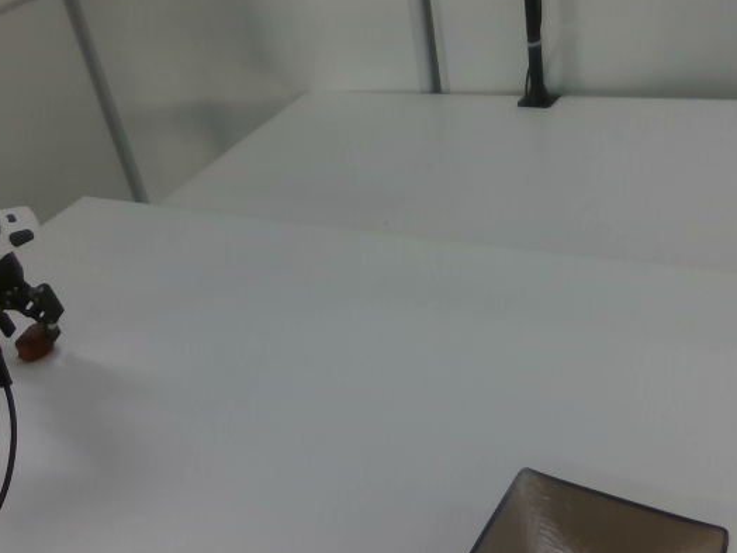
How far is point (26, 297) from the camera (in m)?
1.264
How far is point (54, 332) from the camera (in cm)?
131.5
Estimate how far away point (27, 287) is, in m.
1.267
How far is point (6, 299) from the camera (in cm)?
126.6
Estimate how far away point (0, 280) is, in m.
1.226
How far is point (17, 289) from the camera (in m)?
1.254
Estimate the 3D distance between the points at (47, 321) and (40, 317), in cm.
1.3
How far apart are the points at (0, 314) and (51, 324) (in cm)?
9.6
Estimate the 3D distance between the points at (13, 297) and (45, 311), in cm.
5.1
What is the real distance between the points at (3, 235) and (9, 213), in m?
0.052
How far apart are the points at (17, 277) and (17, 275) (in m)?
0.004
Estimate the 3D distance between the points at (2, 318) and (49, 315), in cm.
11.2
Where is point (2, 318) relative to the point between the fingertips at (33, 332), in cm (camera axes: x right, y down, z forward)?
-4.5, -2.3, -1.0
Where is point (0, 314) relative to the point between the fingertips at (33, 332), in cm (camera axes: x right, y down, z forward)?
-4.6, -2.9, -1.2
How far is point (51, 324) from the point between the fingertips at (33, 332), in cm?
6.3
